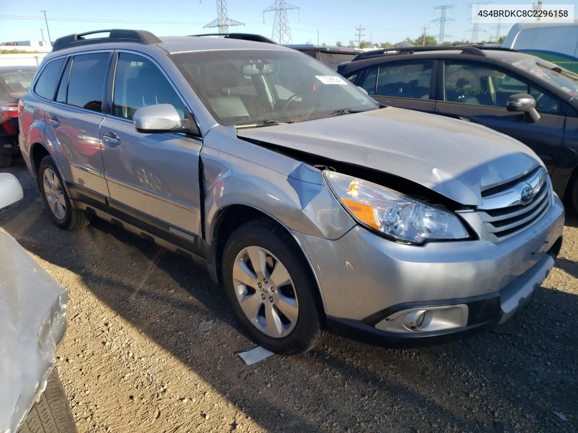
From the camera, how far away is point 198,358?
8.64 feet

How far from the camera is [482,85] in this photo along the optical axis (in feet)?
15.3

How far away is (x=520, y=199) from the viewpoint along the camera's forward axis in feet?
7.57

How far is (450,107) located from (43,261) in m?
4.30

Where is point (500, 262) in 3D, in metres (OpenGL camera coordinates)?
(0.96, -0.21, -2.03)

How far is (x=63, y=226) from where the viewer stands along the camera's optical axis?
4609 millimetres

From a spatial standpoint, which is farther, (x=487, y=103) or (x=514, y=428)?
(x=487, y=103)

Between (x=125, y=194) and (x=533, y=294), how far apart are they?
2847 mm

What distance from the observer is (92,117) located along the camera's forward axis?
11.9 feet

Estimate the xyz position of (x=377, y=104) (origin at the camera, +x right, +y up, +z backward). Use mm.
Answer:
(714, 907, -3598)

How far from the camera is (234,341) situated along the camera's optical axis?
2.77 meters

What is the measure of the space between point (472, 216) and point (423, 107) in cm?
320

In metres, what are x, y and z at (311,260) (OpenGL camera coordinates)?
(0.11, -0.21, -2.15)

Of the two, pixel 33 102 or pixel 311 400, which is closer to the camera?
pixel 311 400

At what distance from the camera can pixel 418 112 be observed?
3391mm

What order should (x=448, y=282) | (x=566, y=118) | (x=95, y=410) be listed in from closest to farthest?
(x=448, y=282)
(x=95, y=410)
(x=566, y=118)

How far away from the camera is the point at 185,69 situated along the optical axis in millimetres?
2951

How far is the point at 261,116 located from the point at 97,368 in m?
1.83

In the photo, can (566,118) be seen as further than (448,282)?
Yes

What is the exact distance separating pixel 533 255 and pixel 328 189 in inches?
44.6

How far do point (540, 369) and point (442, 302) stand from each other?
3.03ft

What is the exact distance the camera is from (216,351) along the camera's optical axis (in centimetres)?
269

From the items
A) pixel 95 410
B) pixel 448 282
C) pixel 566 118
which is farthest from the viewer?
pixel 566 118
